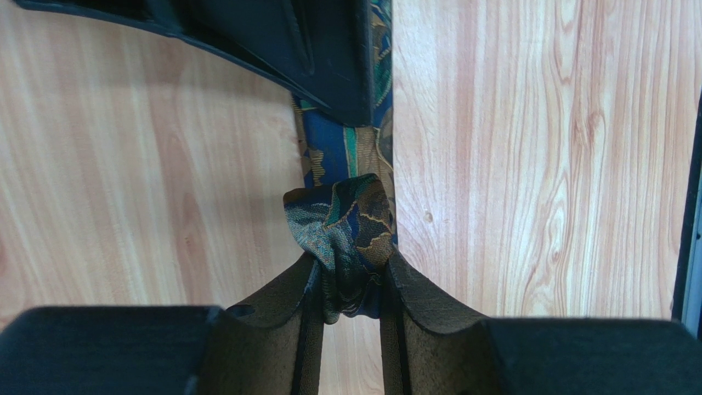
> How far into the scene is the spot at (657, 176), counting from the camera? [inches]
8
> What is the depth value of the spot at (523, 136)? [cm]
18
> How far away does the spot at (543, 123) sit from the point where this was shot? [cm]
18
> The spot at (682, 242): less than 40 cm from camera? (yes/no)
Yes
